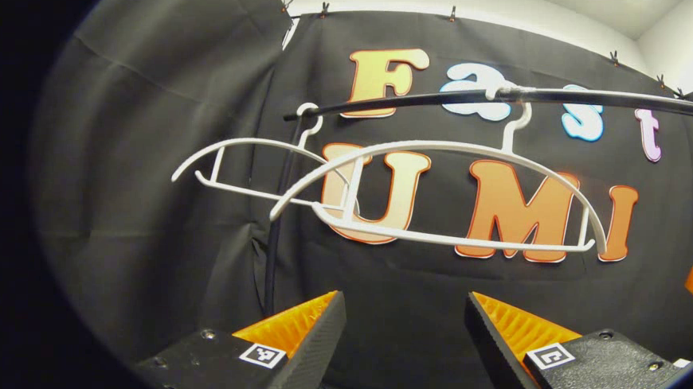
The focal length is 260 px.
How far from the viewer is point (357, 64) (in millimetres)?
750

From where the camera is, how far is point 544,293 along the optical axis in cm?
48.9

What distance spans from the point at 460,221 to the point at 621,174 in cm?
59.4

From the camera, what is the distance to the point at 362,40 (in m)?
0.761

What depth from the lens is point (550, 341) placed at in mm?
65

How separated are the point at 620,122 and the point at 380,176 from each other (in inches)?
34.30

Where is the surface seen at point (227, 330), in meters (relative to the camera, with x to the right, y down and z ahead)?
(-0.430, 0.506, 0.667)

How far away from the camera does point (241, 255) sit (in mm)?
775

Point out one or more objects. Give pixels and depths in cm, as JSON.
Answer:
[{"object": "clothes rail", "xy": [538, 97], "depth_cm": 18.5}]

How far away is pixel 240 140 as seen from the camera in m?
0.332

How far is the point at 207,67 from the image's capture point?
21.95 inches

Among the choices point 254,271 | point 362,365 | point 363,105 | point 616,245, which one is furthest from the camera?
point 254,271

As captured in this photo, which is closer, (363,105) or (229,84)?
(363,105)

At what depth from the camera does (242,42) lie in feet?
2.131

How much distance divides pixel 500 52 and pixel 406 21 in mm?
378

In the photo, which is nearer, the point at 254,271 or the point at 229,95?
the point at 229,95

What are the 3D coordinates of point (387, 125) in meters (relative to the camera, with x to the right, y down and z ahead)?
(0.107, -0.215, 0.666)

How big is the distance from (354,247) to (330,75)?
2.057ft
